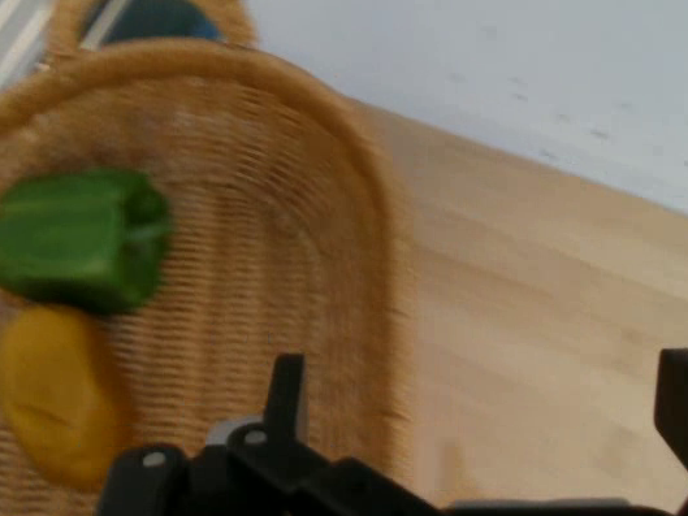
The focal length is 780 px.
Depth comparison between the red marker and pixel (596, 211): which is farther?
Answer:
The camera can't see the red marker from here.
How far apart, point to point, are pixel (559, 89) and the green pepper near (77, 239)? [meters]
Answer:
Best guess: 0.287 meters.
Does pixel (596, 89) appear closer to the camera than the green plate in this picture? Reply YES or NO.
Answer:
I can't see the green plate here.
